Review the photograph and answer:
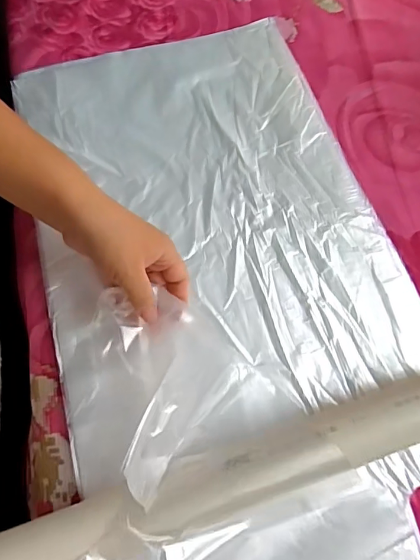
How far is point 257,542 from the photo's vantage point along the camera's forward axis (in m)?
0.360

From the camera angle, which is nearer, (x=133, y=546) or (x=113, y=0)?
(x=133, y=546)

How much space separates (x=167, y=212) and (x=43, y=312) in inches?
5.70

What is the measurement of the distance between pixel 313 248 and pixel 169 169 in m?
0.154

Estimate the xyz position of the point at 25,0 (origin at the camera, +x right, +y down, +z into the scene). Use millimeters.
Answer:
(-226, -342, 447)

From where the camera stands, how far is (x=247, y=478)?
345 millimetres

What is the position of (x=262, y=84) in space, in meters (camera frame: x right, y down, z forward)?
(0.057, -0.216, 0.458)

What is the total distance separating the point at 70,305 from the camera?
0.376 m

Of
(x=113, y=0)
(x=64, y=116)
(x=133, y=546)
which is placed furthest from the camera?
(x=113, y=0)

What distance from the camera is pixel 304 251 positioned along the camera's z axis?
1.385 feet

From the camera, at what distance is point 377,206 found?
448mm

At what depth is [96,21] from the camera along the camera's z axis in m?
0.453

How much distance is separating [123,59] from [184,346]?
0.312 metres

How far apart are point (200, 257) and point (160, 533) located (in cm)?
20.2

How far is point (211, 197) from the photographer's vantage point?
1.375ft

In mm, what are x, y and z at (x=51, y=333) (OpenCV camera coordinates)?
(-139, 43, 376)

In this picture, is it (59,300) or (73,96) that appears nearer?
(59,300)

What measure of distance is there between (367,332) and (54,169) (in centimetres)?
29.6

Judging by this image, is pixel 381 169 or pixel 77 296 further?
pixel 381 169

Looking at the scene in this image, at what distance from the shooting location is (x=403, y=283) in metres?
0.433

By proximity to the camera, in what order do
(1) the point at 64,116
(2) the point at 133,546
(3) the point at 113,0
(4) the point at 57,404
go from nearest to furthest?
1. (2) the point at 133,546
2. (4) the point at 57,404
3. (1) the point at 64,116
4. (3) the point at 113,0

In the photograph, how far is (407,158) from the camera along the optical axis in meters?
0.468

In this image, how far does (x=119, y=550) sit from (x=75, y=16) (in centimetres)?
50.6
